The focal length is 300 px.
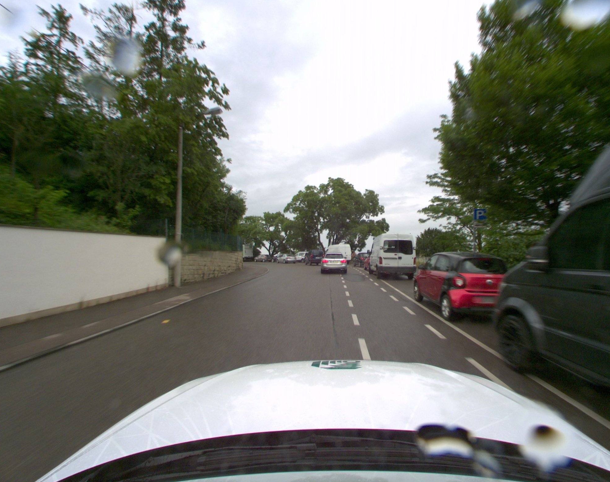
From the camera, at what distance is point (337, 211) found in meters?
42.6

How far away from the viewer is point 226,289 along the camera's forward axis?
44.9ft

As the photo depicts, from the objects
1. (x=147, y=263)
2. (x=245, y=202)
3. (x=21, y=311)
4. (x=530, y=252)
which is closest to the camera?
(x=530, y=252)

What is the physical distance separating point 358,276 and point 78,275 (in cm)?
1254

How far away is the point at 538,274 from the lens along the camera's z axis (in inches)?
131

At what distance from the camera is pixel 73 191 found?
16.1 m

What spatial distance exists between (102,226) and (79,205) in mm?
5427

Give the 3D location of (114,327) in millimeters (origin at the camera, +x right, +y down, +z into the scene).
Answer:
(-4196, 1915, 7050)

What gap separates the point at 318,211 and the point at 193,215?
29.7 m

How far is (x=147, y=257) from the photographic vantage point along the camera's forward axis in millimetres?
13010

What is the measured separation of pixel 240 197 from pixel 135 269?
12.4 m

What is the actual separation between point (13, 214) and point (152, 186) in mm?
5149

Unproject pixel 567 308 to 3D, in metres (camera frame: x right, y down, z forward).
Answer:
(2.71, 0.69, 2.83)

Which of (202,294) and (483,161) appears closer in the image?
(483,161)

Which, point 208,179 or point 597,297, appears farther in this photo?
point 208,179

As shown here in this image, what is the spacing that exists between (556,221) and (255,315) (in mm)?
6177

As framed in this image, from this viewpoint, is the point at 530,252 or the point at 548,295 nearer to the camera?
the point at 548,295

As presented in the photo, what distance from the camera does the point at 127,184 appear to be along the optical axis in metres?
13.5

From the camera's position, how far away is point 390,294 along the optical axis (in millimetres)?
10178

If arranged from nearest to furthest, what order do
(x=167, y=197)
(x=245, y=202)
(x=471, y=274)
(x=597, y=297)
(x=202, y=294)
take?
(x=597, y=297)
(x=471, y=274)
(x=202, y=294)
(x=167, y=197)
(x=245, y=202)

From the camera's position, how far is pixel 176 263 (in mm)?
14441

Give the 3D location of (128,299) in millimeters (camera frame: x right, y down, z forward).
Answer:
(-5992, 1986, 10814)

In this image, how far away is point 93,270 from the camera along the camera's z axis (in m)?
10.2
